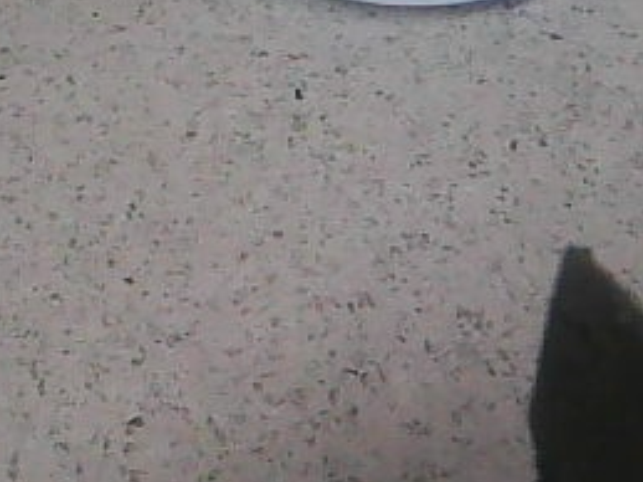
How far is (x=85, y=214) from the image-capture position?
1.095 ft

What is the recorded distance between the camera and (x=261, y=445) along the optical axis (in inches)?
12.09

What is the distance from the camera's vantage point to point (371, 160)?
33.9 centimetres

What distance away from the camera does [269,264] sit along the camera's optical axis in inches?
12.87

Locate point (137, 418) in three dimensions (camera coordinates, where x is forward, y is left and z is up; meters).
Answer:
(0.310, 0.046, -0.044)

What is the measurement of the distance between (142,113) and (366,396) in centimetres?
10.3

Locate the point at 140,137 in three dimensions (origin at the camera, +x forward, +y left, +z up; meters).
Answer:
(0.344, 0.052, 0.029)

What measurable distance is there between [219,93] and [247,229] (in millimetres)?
45

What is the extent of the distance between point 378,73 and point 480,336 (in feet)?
0.27

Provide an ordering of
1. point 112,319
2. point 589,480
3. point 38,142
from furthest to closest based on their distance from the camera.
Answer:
point 38,142
point 112,319
point 589,480

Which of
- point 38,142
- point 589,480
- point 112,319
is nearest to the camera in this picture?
point 589,480

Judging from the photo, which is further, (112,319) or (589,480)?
(112,319)

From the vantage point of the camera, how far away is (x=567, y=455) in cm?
11.6

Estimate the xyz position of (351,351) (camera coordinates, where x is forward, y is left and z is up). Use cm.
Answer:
(31.7, -0.7, -2.8)

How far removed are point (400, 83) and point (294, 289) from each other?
0.231ft

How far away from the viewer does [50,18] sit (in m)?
0.36

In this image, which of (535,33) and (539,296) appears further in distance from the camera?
(535,33)

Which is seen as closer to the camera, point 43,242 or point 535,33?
point 43,242

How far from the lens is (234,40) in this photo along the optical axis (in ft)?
1.17

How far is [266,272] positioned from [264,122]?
46 millimetres

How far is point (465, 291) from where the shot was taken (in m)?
0.32

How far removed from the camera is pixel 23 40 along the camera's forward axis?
359 mm

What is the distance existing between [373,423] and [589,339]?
0.20 m
